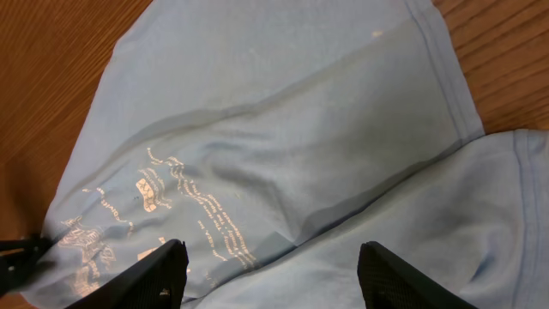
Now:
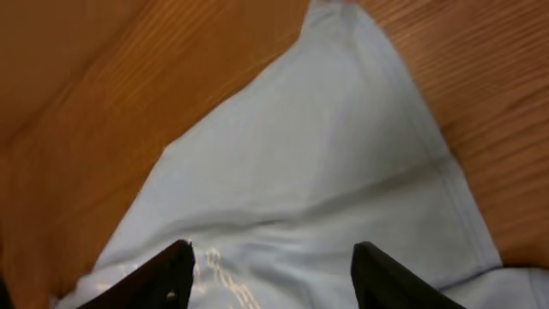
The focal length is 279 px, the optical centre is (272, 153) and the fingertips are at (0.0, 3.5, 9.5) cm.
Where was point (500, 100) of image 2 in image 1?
out of view
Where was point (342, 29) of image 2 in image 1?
out of view
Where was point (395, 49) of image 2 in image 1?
out of view
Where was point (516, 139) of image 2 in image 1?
out of view
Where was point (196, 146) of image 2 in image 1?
[148, 39]
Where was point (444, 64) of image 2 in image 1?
out of view
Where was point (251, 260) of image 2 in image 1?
[215, 163]
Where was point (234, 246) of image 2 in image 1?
[195, 148]
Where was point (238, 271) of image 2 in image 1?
[202, 175]
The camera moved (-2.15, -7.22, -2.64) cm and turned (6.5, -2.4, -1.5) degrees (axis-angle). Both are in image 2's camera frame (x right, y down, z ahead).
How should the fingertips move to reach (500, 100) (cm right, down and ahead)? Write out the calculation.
Match in image 1: out of view, so can't triangulate
Estimated depth ≈ 19.5 cm
Right of the camera ≈ 16.2 cm
Down from the camera ≈ -3.7 cm
Offset = (right, down, depth) - fingertips = (16.2, -3.7, 19.5) - (0.0, 3.5, 9.5) = (16.2, -7.2, 10.0) cm
Between the fingers? no
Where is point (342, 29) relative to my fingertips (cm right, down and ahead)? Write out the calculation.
Match in image 1: out of view, so can't triangulate
Estimated depth ≈ 23.2 cm
Right of the camera = (x - centre x) · depth / focal length = (342 - 272) · 23.2 / 279 = 5.8 cm
Down from the camera = (y - centre y) · depth / focal length = (29 - 153) · 23.2 / 279 = -10.3 cm
Offset = (right, down, depth) - fingertips = (5.8, -10.3, 23.2) - (0.0, 3.5, 9.5) = (5.8, -13.8, 13.7) cm
Between the fingers? no
